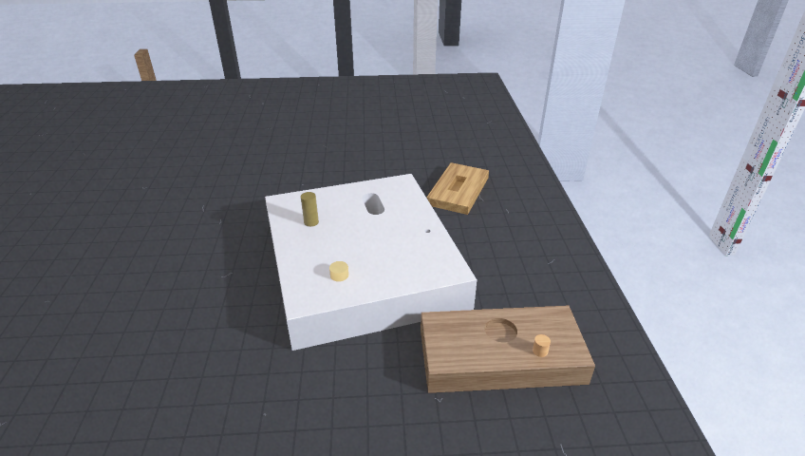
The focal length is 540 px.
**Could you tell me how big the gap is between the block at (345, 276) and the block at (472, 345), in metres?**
0.009 m

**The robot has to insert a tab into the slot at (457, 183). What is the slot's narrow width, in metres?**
0.012 m

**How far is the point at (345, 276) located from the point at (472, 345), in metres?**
0.112 m

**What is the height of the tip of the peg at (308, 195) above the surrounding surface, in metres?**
0.029 m

